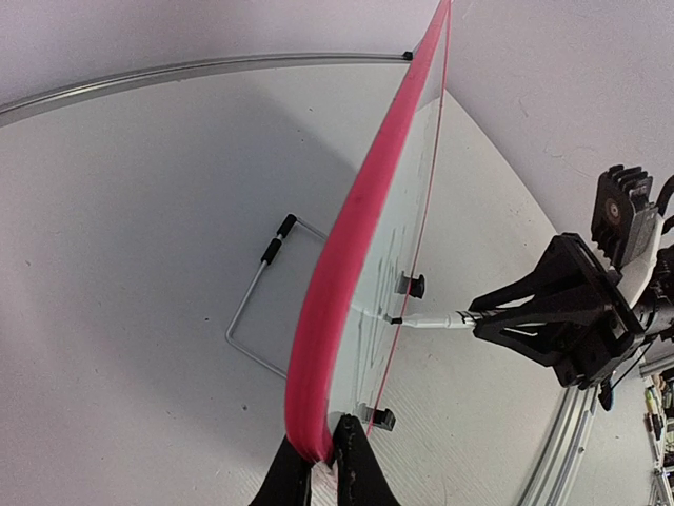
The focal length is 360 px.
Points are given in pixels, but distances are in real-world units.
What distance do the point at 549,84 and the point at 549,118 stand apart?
0.079 m

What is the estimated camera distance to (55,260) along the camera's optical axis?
0.248 metres

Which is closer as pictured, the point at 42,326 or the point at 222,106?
the point at 42,326

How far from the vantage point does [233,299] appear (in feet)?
1.033

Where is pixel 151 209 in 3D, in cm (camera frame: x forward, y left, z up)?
(31.6, 17.1, 3.6)

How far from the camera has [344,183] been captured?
45.7 centimetres

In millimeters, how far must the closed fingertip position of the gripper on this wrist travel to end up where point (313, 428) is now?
43

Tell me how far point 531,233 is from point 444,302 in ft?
1.168

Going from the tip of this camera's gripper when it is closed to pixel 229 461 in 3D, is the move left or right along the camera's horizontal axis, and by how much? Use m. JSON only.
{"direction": "left", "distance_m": 0.079}

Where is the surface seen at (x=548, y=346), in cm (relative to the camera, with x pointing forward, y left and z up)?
(20.3, -14.7, -6.7)

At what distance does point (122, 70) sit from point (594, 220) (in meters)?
0.543

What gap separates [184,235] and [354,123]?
0.330 metres

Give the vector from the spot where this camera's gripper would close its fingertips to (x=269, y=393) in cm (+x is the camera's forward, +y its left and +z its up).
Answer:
(19.5, 5.1, -7.4)

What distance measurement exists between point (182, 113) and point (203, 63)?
0.129m

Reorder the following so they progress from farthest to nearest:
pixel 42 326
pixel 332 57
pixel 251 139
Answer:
pixel 332 57 > pixel 251 139 > pixel 42 326

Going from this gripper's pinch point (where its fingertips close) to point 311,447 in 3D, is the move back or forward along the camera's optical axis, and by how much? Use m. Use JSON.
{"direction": "back", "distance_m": 0.031}

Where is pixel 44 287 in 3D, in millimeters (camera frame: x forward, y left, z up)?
(234, 237, -34)

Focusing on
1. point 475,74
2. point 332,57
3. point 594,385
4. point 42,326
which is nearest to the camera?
point 594,385

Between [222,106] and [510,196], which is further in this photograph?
[510,196]

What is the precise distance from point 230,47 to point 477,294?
1.739ft

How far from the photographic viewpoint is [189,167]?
359mm

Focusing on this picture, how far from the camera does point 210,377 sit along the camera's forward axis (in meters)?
0.272

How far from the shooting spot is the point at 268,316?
32.4cm

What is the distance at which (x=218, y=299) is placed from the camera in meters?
0.308

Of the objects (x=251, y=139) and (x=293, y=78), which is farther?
(x=293, y=78)

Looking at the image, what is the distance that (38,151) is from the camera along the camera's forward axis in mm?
279

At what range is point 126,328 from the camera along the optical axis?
25.7 centimetres
